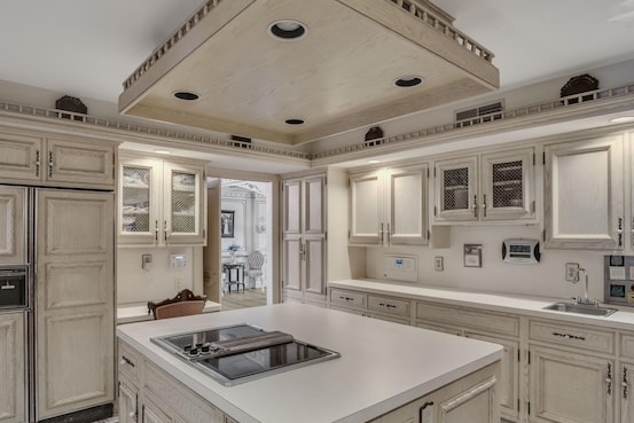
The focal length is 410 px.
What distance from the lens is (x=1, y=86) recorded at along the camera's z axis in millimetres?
2898

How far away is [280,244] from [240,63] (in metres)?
3.83

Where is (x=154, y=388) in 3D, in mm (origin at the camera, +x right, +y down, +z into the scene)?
(-733, 796, 1817)

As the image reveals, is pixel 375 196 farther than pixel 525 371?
Yes

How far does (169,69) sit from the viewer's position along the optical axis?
4.40 feet

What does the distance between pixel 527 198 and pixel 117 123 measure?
3.24 metres

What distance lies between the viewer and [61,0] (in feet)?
6.26

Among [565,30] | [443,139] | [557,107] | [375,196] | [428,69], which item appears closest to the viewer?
[428,69]

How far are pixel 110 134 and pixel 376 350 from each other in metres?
2.54

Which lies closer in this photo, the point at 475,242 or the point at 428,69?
the point at 428,69

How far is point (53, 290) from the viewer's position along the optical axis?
2914 mm

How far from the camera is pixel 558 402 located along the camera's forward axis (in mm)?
2660

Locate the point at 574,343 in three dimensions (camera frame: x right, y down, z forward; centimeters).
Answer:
(166, 85, 258)

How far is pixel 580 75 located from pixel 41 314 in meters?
4.05

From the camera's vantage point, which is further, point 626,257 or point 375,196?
point 375,196

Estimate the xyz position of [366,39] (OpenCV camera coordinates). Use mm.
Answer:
(146, -507, 1211)

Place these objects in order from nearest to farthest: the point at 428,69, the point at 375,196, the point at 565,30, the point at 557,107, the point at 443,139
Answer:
1. the point at 428,69
2. the point at 565,30
3. the point at 557,107
4. the point at 443,139
5. the point at 375,196

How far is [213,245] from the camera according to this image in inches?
180

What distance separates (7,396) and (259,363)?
7.48ft

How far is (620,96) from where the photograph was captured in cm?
239

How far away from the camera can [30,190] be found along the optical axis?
2840 mm

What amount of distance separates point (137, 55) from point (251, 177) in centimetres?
238

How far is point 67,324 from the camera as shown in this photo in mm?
2965
